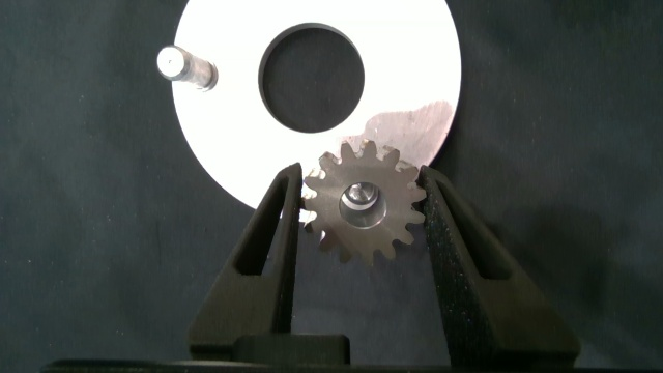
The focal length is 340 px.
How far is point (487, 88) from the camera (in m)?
0.159
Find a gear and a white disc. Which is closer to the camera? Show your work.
Gear: pixel (359, 221), depth ≈ 11.2 cm
White disc: pixel (399, 31), depth ≈ 15.1 cm
Comparison: 11.2 < 15.1
Closer: gear
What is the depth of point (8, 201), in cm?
18.7
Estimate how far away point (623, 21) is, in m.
0.152
